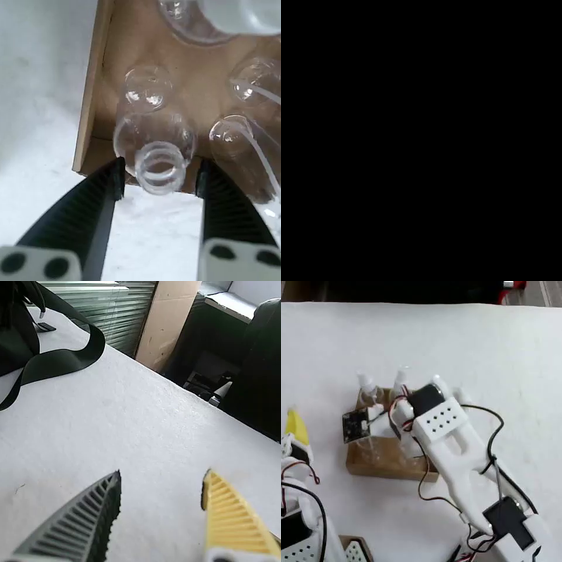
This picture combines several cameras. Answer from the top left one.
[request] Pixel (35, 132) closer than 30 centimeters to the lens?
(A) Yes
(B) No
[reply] (A) Yes
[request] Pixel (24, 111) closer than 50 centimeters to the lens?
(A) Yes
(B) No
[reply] (A) Yes
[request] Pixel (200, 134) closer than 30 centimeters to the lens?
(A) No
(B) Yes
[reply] (B) Yes
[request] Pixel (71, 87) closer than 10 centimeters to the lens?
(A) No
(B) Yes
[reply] (A) No
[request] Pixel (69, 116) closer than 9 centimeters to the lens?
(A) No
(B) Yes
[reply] (A) No
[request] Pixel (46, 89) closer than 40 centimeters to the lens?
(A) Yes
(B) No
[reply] (A) Yes
